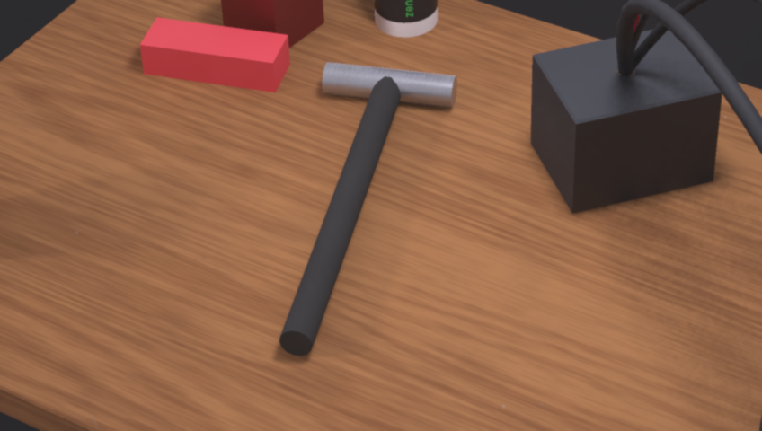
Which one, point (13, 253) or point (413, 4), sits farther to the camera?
point (413, 4)

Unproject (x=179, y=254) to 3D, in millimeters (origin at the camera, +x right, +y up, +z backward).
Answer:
(-155, -30, -1508)

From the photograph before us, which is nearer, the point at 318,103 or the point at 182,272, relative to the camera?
the point at 182,272

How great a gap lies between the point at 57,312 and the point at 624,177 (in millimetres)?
445

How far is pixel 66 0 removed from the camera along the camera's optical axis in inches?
116.68

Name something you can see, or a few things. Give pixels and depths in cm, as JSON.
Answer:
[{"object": "block", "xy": [216, 55], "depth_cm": 165.2}]

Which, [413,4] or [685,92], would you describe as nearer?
[685,92]

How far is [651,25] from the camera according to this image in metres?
2.865

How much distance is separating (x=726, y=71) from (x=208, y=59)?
21.62 inches

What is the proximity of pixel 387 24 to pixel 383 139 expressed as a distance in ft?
0.559

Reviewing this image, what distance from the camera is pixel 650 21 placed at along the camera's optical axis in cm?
287.2

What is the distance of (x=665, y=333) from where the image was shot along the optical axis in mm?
1425

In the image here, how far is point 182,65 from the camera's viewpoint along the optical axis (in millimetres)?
1670

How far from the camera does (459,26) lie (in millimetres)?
1727

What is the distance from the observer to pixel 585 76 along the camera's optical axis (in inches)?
59.49

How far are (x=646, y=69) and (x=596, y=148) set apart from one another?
0.257 feet

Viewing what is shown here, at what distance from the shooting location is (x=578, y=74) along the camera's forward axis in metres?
1.514

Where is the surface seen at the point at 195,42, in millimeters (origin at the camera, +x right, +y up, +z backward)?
(-158, 147, -1666)
